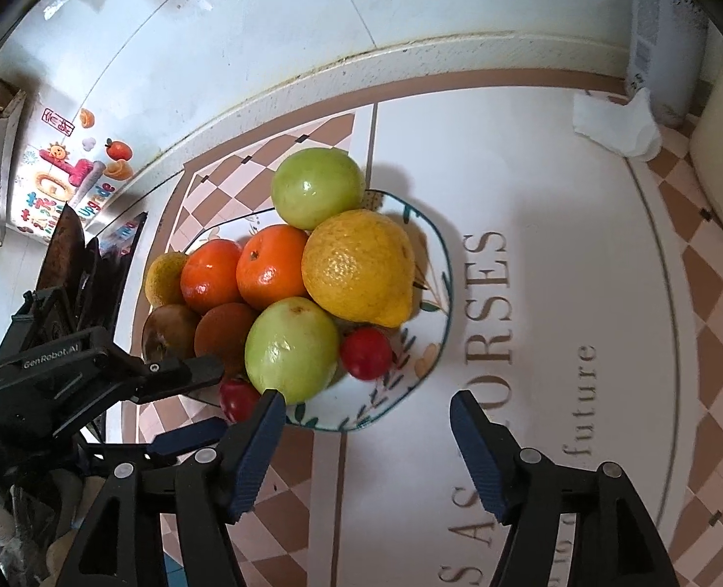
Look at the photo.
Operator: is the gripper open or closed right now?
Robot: it's open
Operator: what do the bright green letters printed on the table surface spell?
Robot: the letters are brown, not green
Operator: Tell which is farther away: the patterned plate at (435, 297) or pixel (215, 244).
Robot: pixel (215, 244)
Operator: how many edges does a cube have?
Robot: a cube has 12 edges.
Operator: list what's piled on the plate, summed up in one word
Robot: fruit
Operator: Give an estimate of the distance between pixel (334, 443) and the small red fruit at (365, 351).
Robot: about 0.073 metres
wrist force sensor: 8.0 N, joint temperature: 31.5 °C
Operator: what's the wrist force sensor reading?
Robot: 8.0 N
